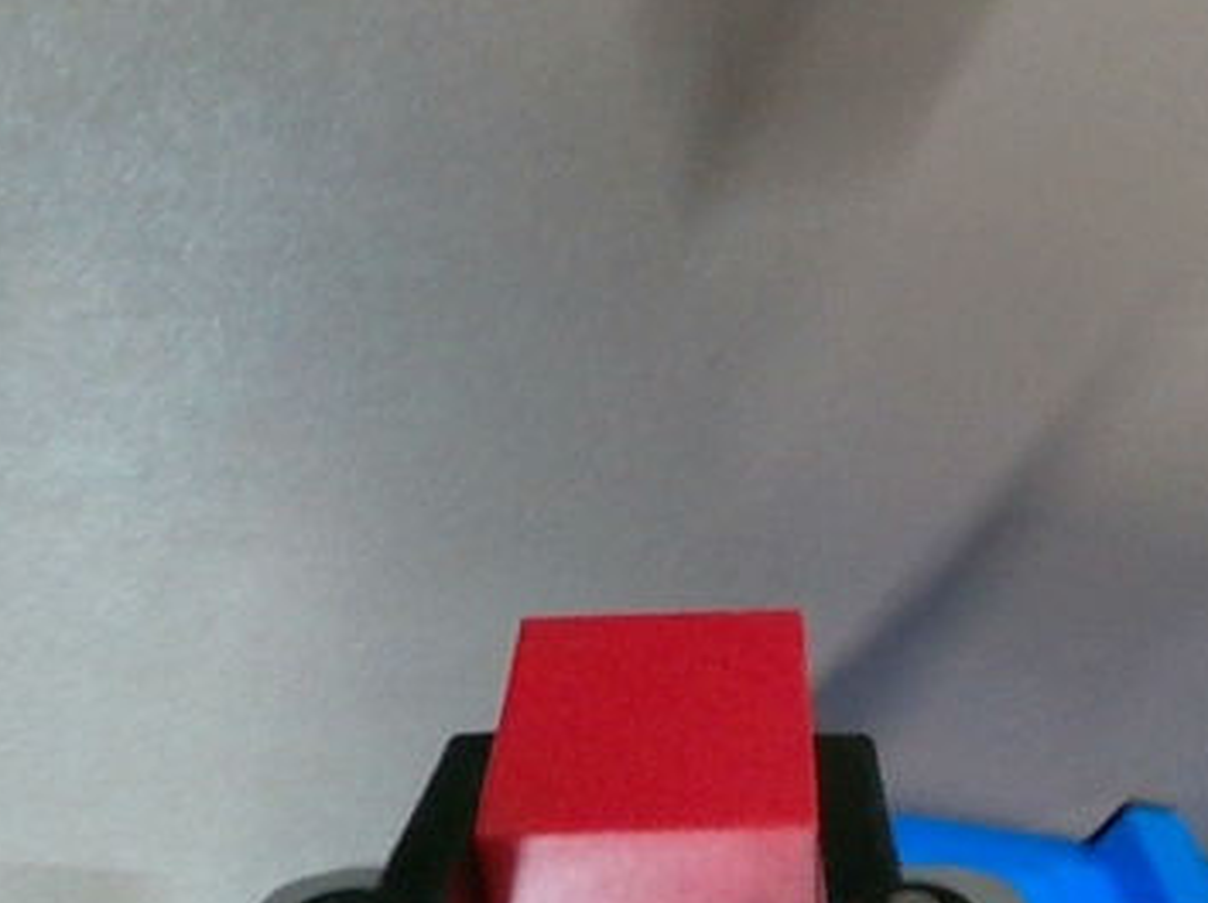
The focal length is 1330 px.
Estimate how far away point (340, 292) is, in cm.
22.1
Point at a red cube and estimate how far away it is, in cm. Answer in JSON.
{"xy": [651, 863], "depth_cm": 13.1}
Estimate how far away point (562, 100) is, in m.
0.21
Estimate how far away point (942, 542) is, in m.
0.28
